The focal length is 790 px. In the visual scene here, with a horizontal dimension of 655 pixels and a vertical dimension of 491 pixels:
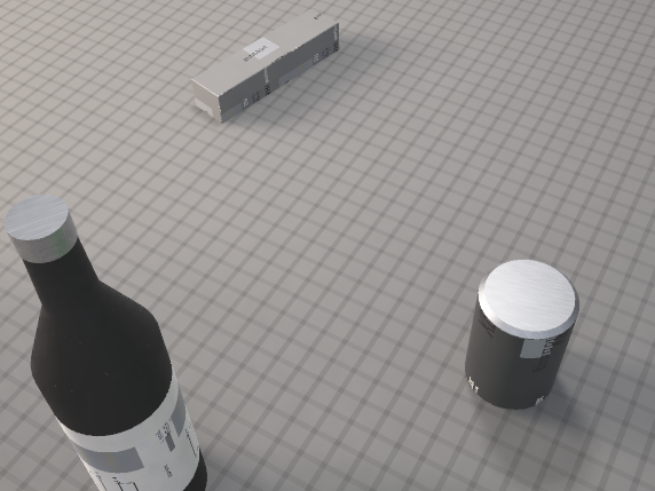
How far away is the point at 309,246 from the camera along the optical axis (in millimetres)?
761

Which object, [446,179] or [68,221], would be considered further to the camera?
[446,179]

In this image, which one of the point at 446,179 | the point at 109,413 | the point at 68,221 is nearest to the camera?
the point at 68,221

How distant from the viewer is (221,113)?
0.871 m

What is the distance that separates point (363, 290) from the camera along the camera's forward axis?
0.724 meters

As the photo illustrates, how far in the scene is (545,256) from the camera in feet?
2.437

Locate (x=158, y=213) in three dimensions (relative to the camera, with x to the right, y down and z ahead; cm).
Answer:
(-17.0, -3.2, 79.6)

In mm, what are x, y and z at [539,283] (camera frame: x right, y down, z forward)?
(158, 28, 585)

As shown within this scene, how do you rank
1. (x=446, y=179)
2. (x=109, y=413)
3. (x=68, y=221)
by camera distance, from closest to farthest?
(x=68, y=221), (x=109, y=413), (x=446, y=179)

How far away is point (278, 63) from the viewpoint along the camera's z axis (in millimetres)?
896

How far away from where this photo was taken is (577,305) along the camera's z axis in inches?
22.59

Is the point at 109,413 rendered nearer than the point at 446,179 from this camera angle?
Yes

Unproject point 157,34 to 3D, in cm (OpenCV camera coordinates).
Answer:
(-21.5, -26.6, 99.8)

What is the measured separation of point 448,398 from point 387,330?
0.083 m

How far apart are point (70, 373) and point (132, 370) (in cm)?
3.3

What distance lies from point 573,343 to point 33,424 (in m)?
0.456

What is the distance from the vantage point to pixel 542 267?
23.42 inches

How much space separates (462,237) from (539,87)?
25.5 cm

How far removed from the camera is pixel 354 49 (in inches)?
38.00

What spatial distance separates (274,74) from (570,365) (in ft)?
1.522

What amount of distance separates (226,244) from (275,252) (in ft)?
0.163

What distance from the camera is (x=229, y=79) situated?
34.28 inches
